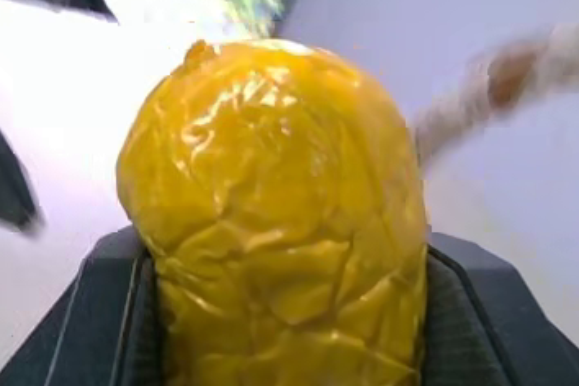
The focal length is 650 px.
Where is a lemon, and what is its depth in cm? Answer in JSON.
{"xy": [272, 182], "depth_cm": 7.5}
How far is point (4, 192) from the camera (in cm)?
16.0
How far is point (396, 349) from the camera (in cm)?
7.9
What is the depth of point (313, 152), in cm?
7.6
